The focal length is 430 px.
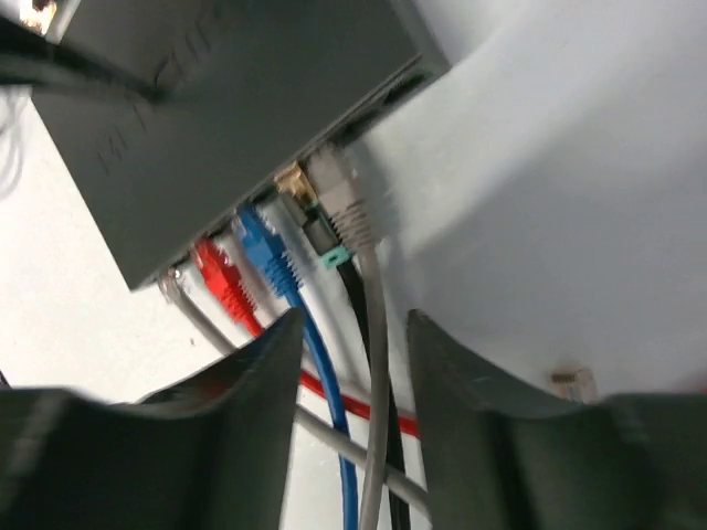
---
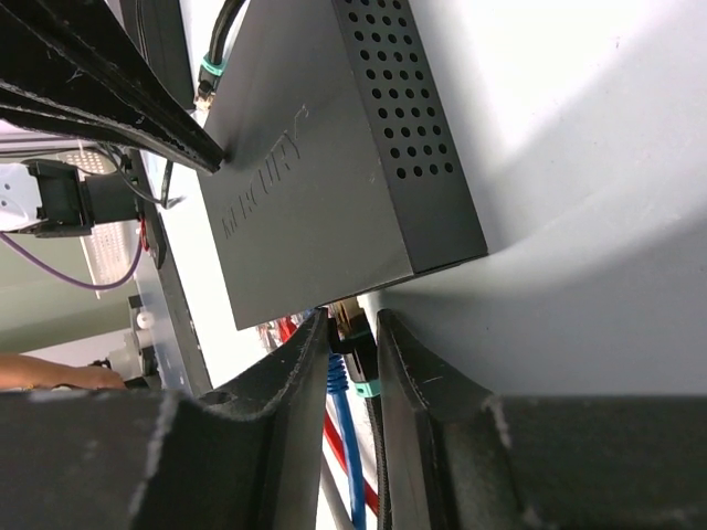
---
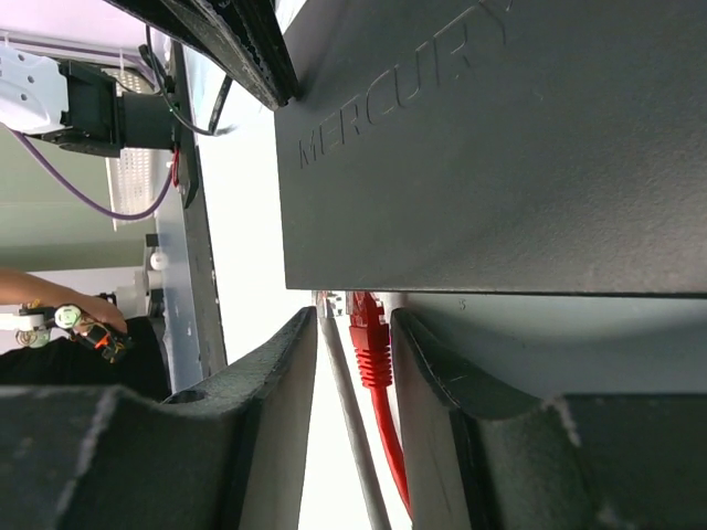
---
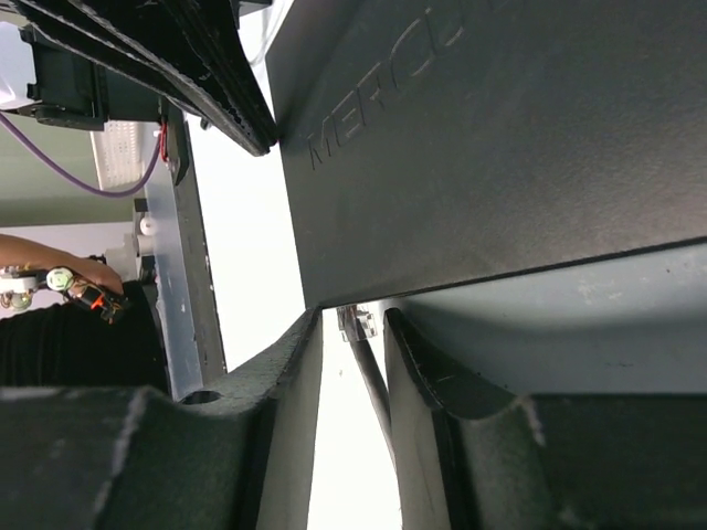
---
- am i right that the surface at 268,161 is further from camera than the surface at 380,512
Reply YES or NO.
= YES.
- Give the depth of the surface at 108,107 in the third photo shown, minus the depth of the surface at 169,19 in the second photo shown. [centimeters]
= 17.1
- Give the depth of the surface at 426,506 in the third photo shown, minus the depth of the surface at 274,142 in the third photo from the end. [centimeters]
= -7.4
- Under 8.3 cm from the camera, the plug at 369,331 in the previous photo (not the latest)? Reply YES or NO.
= NO.
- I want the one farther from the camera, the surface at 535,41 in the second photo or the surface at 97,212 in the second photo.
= surface at 97,212 in the second photo
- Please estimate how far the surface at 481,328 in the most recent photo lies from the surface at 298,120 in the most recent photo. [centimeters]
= 9.2
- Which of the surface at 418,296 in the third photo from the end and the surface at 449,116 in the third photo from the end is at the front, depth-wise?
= surface at 449,116 in the third photo from the end
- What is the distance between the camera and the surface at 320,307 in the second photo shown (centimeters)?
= 14.2
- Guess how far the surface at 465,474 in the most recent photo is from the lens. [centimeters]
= 5.2
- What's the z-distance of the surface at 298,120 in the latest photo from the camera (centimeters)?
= 14.9
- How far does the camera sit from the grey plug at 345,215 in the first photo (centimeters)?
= 13.7
